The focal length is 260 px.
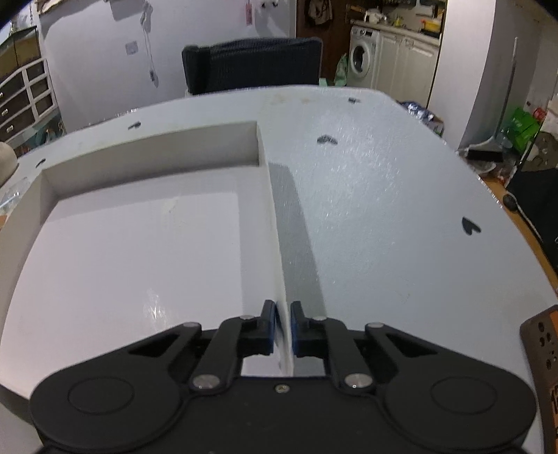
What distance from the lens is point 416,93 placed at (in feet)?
4.97

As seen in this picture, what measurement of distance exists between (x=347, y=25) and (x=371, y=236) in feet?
10.40

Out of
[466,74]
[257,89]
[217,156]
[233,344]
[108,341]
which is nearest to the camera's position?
[233,344]

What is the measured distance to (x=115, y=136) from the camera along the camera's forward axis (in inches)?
14.44

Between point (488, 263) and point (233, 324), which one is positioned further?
point (488, 263)

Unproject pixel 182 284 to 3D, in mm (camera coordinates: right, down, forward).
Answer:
(-76, 31, 182)

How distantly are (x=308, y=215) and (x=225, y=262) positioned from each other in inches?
3.37

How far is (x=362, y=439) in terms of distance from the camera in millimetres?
37

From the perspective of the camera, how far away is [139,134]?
0.36 metres

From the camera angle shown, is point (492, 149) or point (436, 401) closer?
point (436, 401)

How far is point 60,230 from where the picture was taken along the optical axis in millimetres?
219

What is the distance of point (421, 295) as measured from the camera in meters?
0.18

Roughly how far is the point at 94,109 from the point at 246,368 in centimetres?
130.6

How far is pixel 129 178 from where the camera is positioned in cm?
27.0

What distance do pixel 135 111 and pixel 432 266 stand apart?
58.6 centimetres

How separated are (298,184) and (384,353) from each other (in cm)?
21.3

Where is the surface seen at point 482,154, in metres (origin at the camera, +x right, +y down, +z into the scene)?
(1.209, -0.536, 1.175)

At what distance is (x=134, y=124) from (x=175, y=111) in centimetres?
8.4

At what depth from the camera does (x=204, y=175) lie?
0.27 m

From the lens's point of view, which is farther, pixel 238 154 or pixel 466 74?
pixel 466 74

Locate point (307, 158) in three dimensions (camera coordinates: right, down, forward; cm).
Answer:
(2.7, -9.9, 29.1)

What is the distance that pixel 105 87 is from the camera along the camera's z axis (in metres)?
0.79

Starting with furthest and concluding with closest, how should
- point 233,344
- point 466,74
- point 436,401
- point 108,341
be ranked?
point 466,74, point 108,341, point 233,344, point 436,401
